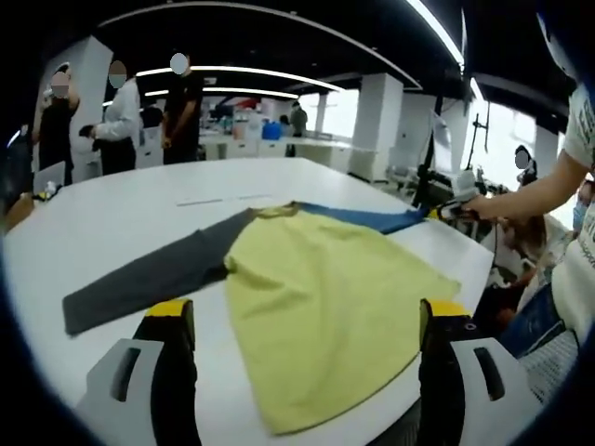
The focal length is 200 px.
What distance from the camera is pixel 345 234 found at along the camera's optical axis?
1.317ft

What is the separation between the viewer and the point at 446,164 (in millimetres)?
704

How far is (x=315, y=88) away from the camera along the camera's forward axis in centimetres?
522.1

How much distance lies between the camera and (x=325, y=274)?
0.942ft

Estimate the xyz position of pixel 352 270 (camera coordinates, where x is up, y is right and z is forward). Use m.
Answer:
(-0.082, 0.076, 0.302)

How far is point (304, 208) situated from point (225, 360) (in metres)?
0.396

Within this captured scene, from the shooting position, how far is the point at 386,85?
332.5 centimetres

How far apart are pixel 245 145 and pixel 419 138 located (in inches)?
151.41

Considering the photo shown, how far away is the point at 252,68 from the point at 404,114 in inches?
155.50

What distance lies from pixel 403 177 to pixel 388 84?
2.329m

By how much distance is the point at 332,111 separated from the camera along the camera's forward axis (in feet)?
16.694

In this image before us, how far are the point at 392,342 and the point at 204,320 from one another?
0.725 feet

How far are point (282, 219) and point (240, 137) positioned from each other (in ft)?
7.551

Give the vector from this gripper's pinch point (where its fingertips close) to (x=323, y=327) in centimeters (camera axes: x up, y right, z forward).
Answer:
(-7.4, 2.4, 7.8)

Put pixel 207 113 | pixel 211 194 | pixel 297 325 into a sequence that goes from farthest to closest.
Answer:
pixel 207 113
pixel 211 194
pixel 297 325

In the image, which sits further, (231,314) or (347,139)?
(347,139)

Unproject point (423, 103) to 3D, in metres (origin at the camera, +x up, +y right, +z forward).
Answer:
(2.785, 2.837, 3.520)

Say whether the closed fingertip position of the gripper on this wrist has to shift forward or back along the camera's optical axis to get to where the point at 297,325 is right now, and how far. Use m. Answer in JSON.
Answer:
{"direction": "forward", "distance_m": 0.078}

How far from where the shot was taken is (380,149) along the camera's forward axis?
3928 millimetres

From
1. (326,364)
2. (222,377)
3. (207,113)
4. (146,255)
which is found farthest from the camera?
(207,113)

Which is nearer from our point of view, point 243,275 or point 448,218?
point 243,275

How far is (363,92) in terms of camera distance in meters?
3.800

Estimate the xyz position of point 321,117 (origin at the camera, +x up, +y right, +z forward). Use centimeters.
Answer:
(307.5, 47.3, 540.1)

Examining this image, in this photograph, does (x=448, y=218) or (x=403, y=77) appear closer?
(x=448, y=218)

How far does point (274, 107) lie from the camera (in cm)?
553.9

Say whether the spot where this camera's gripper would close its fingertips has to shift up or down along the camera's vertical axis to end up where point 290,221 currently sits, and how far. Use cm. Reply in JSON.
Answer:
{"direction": "up", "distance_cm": 4.6}

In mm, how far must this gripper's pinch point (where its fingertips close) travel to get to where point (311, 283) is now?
147
